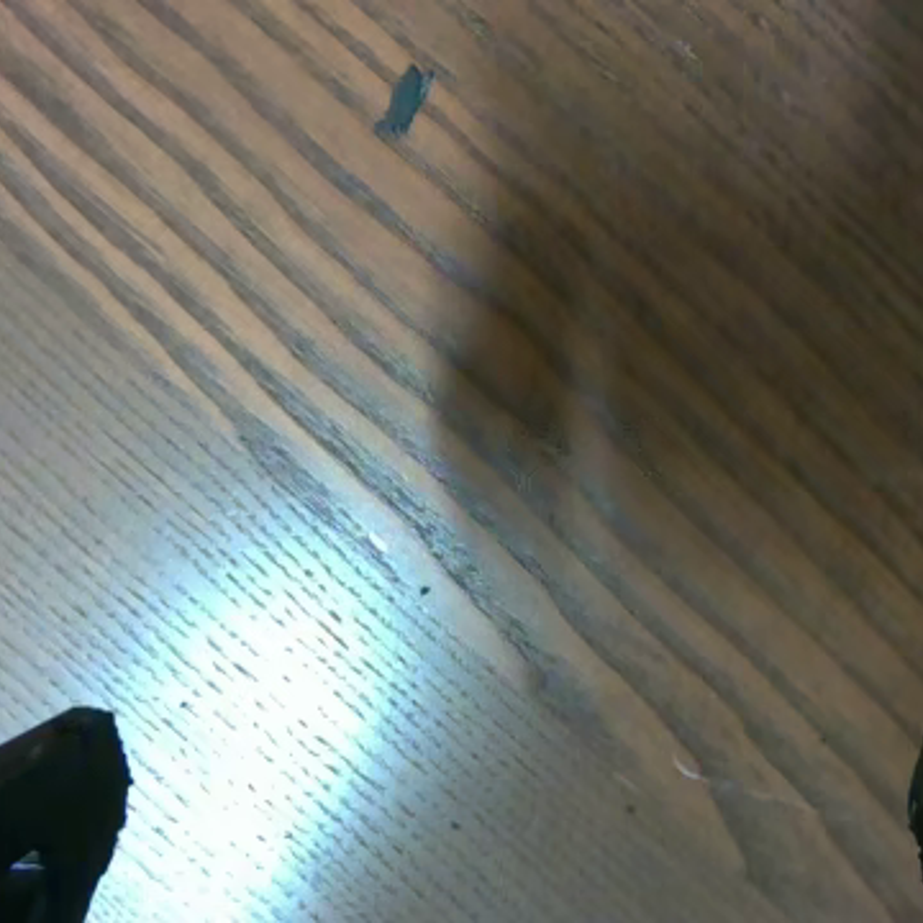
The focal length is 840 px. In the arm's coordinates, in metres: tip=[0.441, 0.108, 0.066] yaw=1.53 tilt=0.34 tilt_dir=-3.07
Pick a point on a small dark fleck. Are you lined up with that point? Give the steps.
Small dark fleck: at (414, 80)
Where the gripper would land: (512, 577)
Gap right in the image ≈ -0.021 m
Gap up in the image ≈ 0.099 m
Image right, in the arm's axes = (cos(yaw), sin(yaw)) = (cos(1.53), sin(1.53)) = (0.041, 0.999)
Image up, in the arm's axes = (-sin(yaw), cos(yaw)) = (-0.999, 0.041)
Move = gap right × image right + gap up × image up = -0.021 × (0.041, 0.999) + 0.099 × (-0.999, 0.041) = (-0.100, -0.017) m
Target = tip + move = (0.441, 0.108) + (-0.100, -0.017) = (0.341, 0.091) m
Length of the move = √((-0.100)² + (-0.017)²) = 0.101 m
Lined up (within 0.02 m)? 0.101 ≥ 0.02, so no
